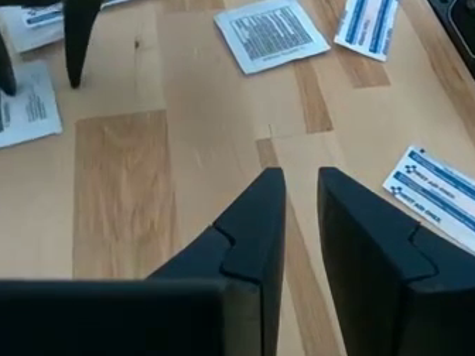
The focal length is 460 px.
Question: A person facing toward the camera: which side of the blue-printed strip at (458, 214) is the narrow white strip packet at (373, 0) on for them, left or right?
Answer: Right

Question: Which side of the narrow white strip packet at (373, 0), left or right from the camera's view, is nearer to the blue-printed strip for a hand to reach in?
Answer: Right

